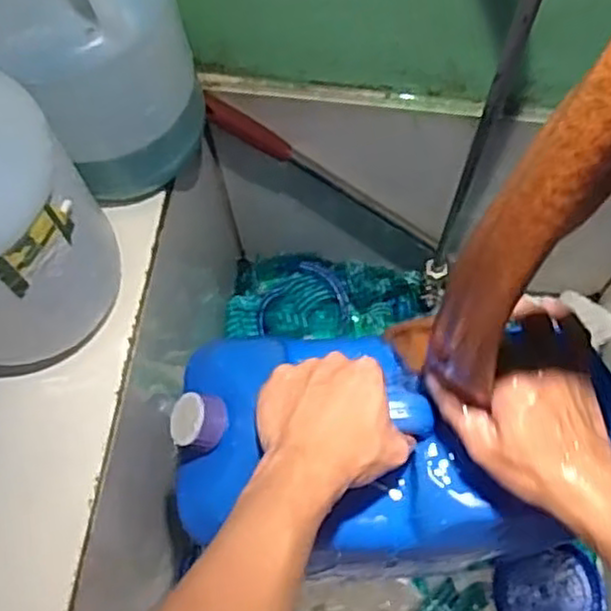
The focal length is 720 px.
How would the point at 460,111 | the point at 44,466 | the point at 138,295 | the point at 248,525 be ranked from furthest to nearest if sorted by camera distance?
the point at 460,111 → the point at 138,295 → the point at 44,466 → the point at 248,525

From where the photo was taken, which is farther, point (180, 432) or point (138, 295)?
point (138, 295)

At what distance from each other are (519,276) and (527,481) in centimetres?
16.7

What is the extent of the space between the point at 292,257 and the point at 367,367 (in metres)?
0.490

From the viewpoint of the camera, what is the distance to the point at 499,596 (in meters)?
0.823

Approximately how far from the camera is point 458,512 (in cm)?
49.3

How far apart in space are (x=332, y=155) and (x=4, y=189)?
374 millimetres

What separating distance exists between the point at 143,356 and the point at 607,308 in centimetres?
59.4

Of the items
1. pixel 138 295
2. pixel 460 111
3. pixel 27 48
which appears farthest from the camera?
pixel 460 111

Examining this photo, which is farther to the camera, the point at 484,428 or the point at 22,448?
the point at 22,448

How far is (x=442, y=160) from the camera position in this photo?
693mm

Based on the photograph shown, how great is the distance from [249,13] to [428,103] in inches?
6.99

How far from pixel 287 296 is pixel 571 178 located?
2.266 ft

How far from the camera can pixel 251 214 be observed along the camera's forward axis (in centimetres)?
95.3

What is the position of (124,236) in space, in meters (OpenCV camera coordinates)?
(-0.145, -0.055, 0.594)

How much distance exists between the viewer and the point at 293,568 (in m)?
0.357

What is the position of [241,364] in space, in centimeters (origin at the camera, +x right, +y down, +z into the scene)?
(-4.5, 4.3, 52.2)

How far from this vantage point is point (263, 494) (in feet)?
1.301

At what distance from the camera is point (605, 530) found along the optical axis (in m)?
0.392

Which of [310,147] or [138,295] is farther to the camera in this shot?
[310,147]

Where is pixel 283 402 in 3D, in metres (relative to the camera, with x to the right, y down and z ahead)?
(-0.014, 0.064, 0.468)

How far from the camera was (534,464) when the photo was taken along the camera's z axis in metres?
0.419

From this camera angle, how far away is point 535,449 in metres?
0.420
